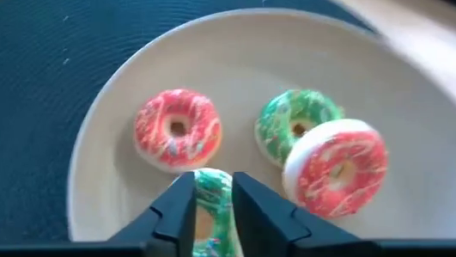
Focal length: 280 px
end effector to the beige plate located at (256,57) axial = 9.4 cm.
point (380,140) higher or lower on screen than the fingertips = Higher.
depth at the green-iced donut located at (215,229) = 11.5 cm.
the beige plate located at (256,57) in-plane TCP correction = 3.2 cm right; 3.9 cm up.
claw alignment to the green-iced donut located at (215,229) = 0.0 cm left; 2.1 cm down.
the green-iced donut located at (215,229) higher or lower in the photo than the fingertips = Lower.
